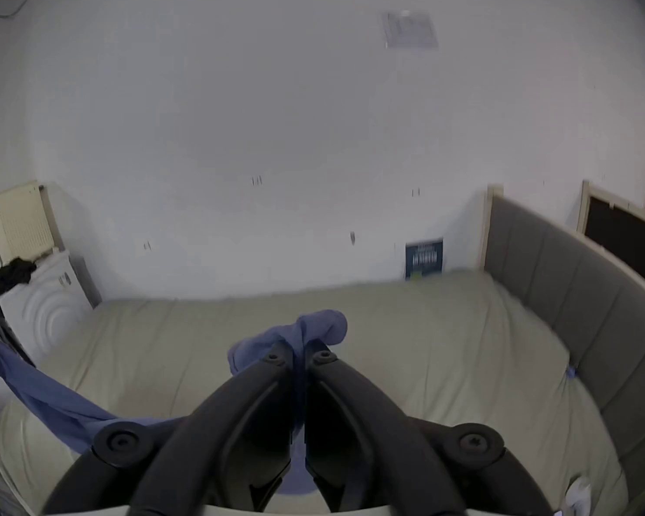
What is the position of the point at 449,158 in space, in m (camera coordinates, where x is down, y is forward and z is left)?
(-0.379, 0.851, -0.510)

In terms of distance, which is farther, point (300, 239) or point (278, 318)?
point (300, 239)

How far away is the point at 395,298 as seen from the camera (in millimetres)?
908

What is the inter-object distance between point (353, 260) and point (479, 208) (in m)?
0.605

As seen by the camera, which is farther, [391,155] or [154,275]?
[154,275]

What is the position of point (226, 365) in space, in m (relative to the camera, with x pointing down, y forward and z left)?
(0.341, 0.692, 0.292)

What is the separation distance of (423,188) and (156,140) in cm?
112.4

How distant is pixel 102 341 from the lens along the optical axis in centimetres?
75.3

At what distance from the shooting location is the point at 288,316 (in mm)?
906

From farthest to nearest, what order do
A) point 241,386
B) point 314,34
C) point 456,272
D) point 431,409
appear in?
point 456,272, point 314,34, point 431,409, point 241,386

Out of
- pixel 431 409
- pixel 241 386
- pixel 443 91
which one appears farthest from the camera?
pixel 443 91

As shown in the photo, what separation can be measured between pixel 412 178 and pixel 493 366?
0.708 metres

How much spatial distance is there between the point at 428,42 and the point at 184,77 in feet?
3.164

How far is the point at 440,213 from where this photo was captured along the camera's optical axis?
3.128ft

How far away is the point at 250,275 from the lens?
107.4 cm

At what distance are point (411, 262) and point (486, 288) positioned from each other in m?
0.346

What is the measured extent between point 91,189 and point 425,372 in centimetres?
164.4

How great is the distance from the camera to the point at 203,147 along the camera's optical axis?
831mm

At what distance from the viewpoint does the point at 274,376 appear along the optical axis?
0.081m

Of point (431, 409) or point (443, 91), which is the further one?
point (443, 91)

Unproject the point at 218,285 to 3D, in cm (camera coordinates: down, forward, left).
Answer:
(13.6, 110.0, 49.0)

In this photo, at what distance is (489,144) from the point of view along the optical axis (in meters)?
0.809

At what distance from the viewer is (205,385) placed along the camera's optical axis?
615 mm
